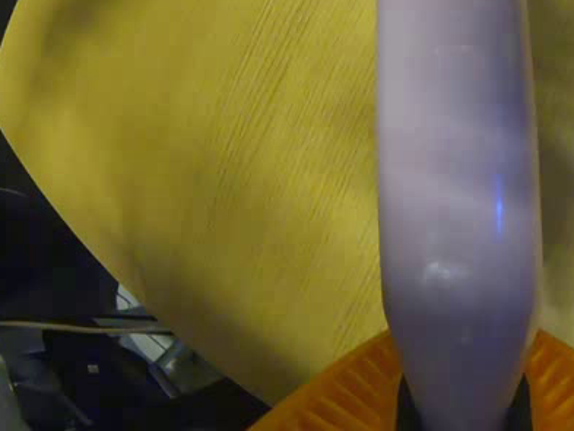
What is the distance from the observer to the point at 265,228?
8.14 inches

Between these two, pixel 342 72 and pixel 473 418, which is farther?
pixel 342 72

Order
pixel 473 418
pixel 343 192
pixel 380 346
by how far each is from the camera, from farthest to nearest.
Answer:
pixel 343 192
pixel 380 346
pixel 473 418

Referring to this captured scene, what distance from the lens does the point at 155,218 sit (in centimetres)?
25.0

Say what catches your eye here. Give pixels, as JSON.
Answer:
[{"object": "broom", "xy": [459, 154]}]

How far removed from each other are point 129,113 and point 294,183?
12.2cm

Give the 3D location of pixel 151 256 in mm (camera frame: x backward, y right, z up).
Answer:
(-260, -79, -28)

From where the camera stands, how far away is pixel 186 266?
0.243 metres

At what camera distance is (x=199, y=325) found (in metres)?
0.249

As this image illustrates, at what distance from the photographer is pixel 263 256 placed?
211 millimetres

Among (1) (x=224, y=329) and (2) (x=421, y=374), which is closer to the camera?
(2) (x=421, y=374)

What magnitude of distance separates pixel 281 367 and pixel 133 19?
22.6 centimetres

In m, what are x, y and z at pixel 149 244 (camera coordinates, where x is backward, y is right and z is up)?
(-0.258, -0.079, -0.020)

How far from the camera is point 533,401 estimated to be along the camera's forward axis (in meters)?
0.091

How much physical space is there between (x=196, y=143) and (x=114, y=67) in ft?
0.303

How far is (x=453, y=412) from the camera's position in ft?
0.306

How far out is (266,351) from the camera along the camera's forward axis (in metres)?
0.225

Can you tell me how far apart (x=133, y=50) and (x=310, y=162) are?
14.2cm
